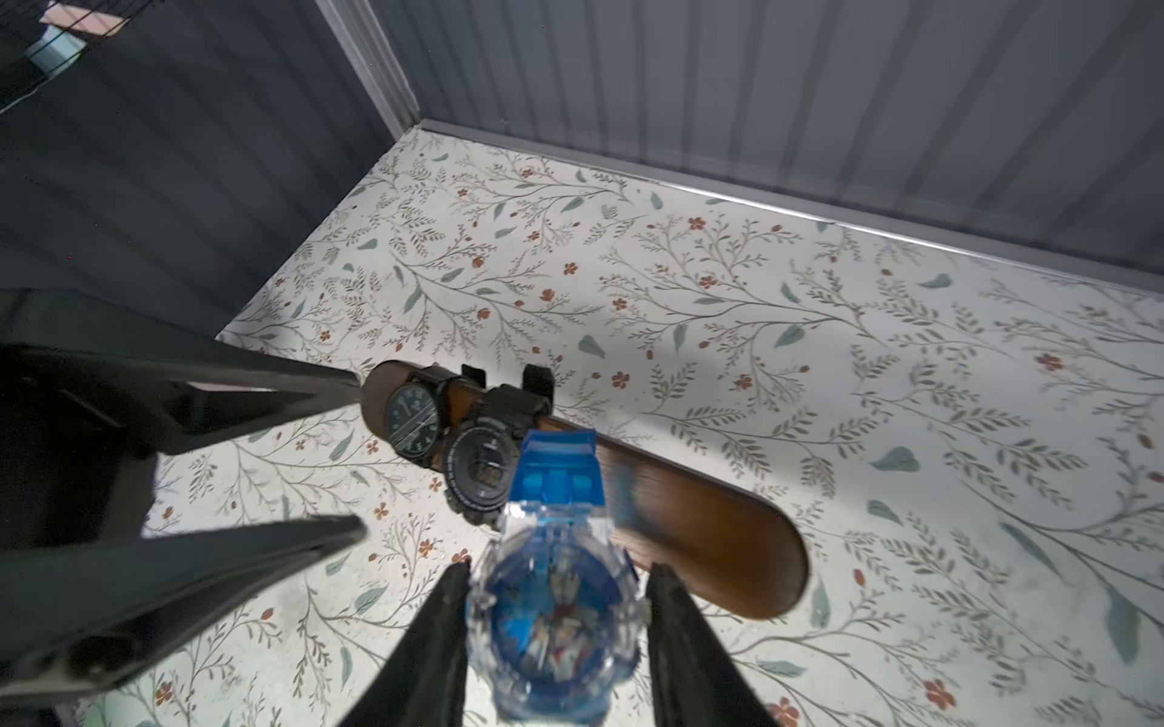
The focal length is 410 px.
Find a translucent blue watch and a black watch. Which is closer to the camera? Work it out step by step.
Translucent blue watch: at (555, 614), depth ≈ 8.0 cm
Black watch: at (482, 450), depth ≈ 20.1 cm
Compare the depths: 8.0 < 20.1
Answer: translucent blue watch
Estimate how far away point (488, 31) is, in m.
0.502
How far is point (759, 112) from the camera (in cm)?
41.1
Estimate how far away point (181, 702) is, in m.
0.335
